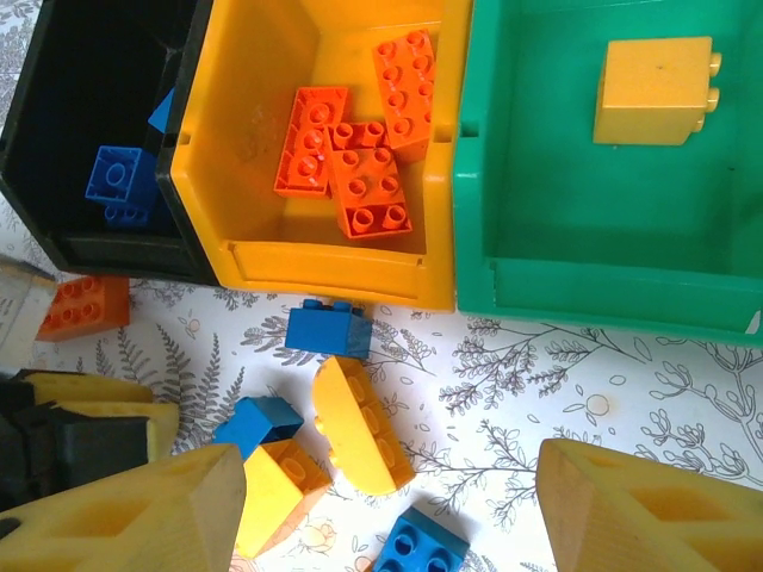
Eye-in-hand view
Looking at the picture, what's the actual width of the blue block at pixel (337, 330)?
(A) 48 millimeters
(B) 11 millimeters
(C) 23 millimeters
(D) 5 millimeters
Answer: C
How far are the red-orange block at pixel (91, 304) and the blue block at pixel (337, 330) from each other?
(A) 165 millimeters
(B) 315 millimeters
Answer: A
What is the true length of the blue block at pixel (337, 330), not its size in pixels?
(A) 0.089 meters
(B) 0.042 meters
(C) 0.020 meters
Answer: B
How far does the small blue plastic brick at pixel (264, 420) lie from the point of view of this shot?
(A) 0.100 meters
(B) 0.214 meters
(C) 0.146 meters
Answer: B
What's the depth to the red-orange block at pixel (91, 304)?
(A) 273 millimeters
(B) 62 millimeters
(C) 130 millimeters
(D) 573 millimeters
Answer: A
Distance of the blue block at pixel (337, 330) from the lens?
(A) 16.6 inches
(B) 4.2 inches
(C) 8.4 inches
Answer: C
